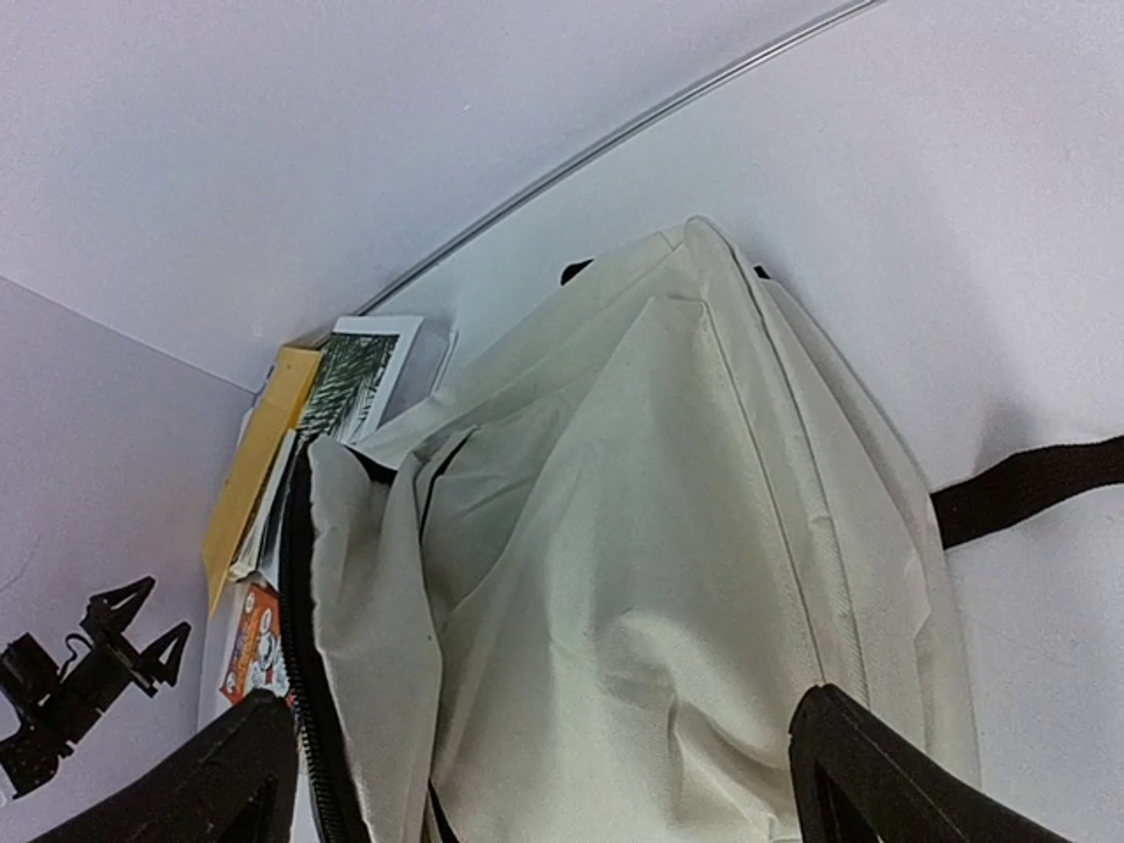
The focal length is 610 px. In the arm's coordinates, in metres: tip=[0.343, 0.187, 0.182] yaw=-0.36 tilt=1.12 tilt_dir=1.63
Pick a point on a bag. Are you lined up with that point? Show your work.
Bag: pixel (571, 589)
Where the gripper would land if it went straight down: (776, 711)
Offset right in the picture: about -0.057 m
Offset up in the picture: about 0.046 m
Picture right, in the arm's axes = (cos(yaw), sin(yaw)) = (cos(-0.36), sin(-0.36)) = (0.936, -0.352)
Picture up, in the arm's axes = (-sin(yaw), cos(yaw)) = (0.352, 0.936)
Move = offset right * picture right + offset up * picture up = -0.057 * (0.936, -0.352) + 0.046 * (0.352, 0.936) = (-0.037, 0.063) m
Goal = tip + move = (0.343, 0.187) + (-0.037, 0.063) = (0.306, 0.250) m
Distance to move = sqrt((-0.037)^2 + 0.063^2) = 0.073 m
Lined up (within 0.02 m)? 0.073 >= 0.02, so no
